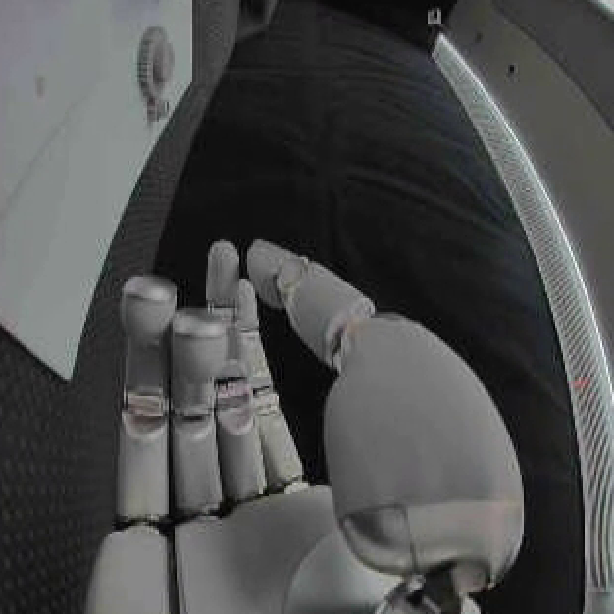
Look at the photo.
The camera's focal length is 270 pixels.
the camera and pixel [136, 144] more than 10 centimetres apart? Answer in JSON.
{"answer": true}

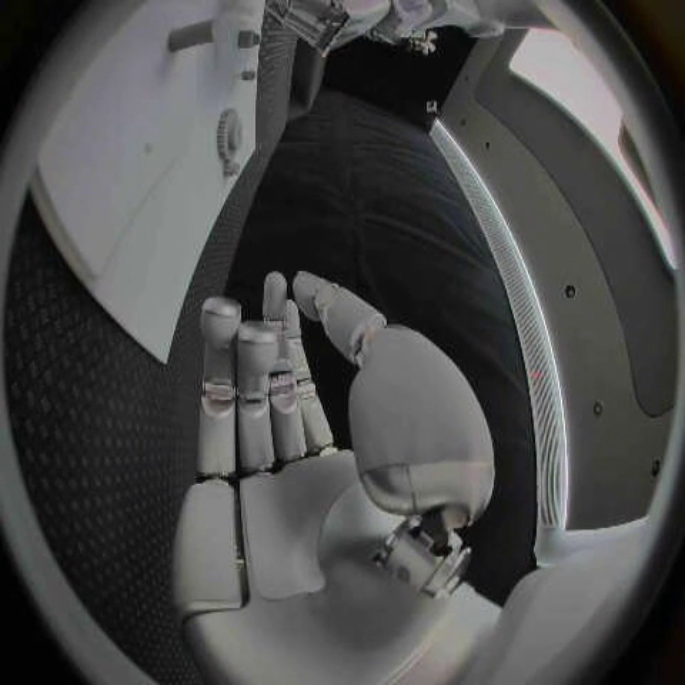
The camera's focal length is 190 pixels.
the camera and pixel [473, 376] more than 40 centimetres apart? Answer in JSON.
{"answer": true}

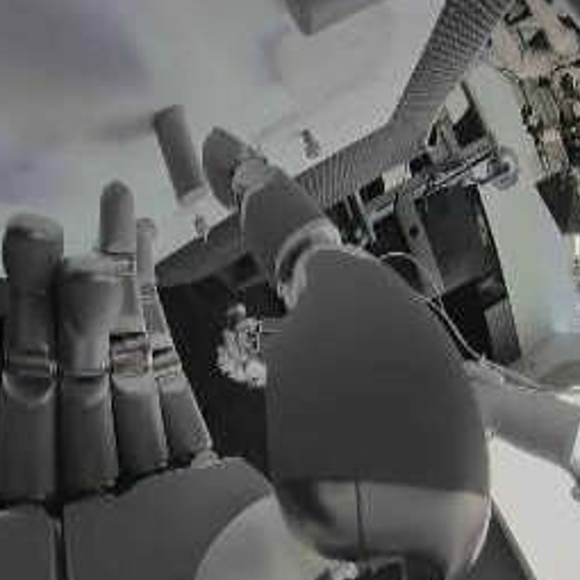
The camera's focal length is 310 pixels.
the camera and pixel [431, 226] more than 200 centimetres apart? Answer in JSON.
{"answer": false}

